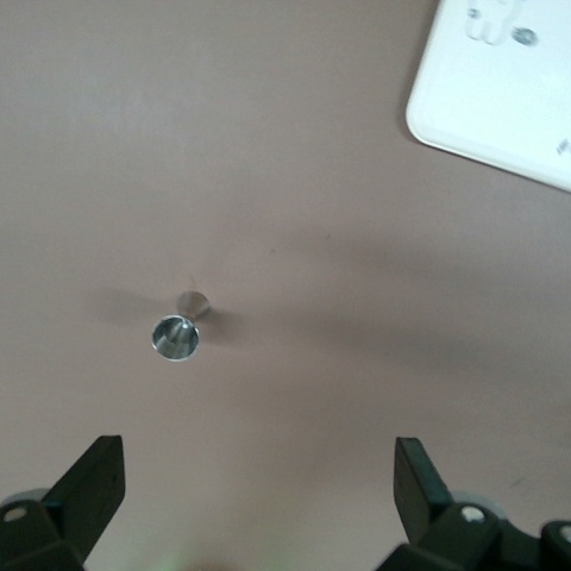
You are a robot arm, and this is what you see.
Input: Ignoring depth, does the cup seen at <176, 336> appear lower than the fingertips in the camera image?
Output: No.
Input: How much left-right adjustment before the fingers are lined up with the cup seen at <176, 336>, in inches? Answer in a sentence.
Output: Measured left/right from the fingertips, the cup seen at <176, 336> sits 4.1 inches to the left.
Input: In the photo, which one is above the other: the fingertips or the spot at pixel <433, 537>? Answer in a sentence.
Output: The fingertips appear above the spot at pixel <433, 537> in the photo.
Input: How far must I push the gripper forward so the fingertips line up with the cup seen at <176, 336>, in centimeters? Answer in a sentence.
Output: Ignoring sideways offset, the cup seen at <176, 336> is ahead of the fingertips along the approach axis by 31.1 centimeters.
